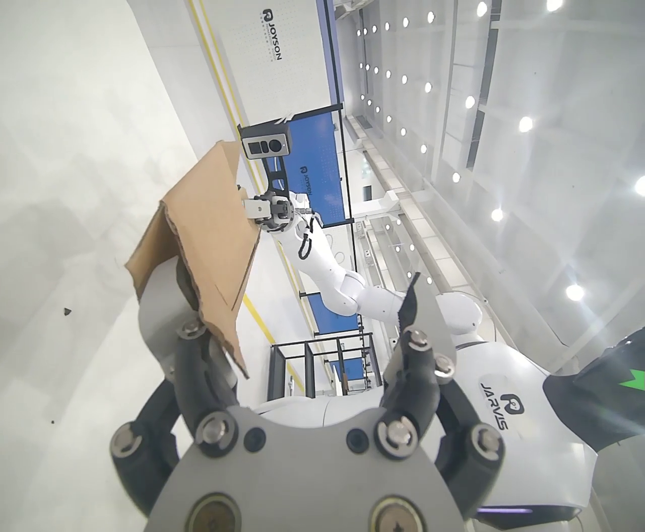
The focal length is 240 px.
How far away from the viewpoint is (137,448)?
0.206 ft

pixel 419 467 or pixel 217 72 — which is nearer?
pixel 419 467

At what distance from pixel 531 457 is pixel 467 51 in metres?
5.923

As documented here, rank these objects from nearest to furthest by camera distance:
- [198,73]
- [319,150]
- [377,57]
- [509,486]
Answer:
[509,486] → [198,73] → [319,150] → [377,57]

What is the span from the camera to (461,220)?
16.618 feet

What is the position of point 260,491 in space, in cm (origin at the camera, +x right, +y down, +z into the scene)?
(-1.0, 4.7, 4.8)

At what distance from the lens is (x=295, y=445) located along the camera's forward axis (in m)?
0.056

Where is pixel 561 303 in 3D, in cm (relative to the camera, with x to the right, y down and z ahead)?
(385.9, 49.7, 342.6)

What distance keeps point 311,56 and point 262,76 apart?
510 millimetres

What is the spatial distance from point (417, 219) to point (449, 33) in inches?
143.79

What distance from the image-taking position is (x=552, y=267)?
137.16 inches

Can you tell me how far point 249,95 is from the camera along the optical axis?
7.941ft

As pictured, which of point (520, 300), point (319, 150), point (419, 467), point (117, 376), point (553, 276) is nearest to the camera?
point (419, 467)

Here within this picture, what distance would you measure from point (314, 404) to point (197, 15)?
3.062 m

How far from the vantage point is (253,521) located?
0.044 meters

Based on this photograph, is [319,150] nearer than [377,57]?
Yes

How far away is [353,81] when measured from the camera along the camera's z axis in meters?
6.682

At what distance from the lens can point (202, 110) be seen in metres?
1.885

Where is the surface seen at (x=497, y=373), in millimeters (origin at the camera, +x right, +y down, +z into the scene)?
(326, 177, 399)

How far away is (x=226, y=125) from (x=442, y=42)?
4780 mm

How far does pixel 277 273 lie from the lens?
10.690 ft

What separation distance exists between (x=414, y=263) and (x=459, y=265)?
1.083 meters

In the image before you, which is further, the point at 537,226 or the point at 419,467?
the point at 537,226
